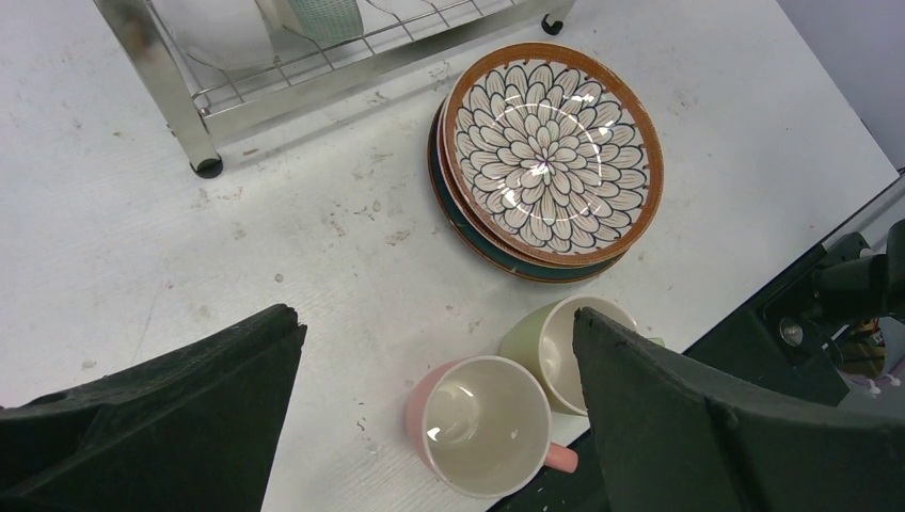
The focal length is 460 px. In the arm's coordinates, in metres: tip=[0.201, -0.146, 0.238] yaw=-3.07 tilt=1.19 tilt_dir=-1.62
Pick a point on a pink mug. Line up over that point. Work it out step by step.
Pink mug: at (486, 427)
Spot straight below the gripper: (361, 361)
Error right in the image ≈ 0.092 m
Error up in the image ≈ -0.048 m
Image right, in the arm's axes = (cos(yaw), sin(yaw)) = (cos(-3.07), sin(-3.07)) = (-0.997, -0.072)
Image up, in the arm's axes = (-sin(yaw), cos(yaw)) = (0.072, -0.997)
Move = error right × image right + error up × image up = 0.092 × (-0.997, -0.072) + (-0.048) × (0.072, -0.997) = (-0.095, 0.041) m
New position = tip + move = (0.201, -0.146) + (-0.095, 0.041) = (0.106, -0.105) m
Length of the move = √((-0.095)² + 0.041²) = 0.103 m
Already lined up (within 0.02 m)? 0.103 ≥ 0.02, so no
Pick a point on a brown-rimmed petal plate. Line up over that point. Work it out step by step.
Brown-rimmed petal plate: at (550, 149)
Spot straight below the gripper: (361, 361)
Error right in the image ≈ 0.155 m
Error up in the image ≈ 0.191 m
Image right, in the arm's axes = (cos(yaw), sin(yaw)) = (cos(-3.07), sin(-3.07)) = (-0.997, -0.072)
Image up, in the arm's axes = (-sin(yaw), cos(yaw)) = (0.072, -0.997)
Move = error right × image right + error up × image up = 0.155 × (-0.997, -0.072) + 0.191 × (0.072, -0.997) = (-0.141, -0.202) m
New position = tip + move = (0.201, -0.146) + (-0.141, -0.202) = (0.060, -0.348) m
Length of the move = √((-0.141)² + (-0.202)²) = 0.246 m
Already lined up (within 0.02 m)? 0.246 ≥ 0.02, so no
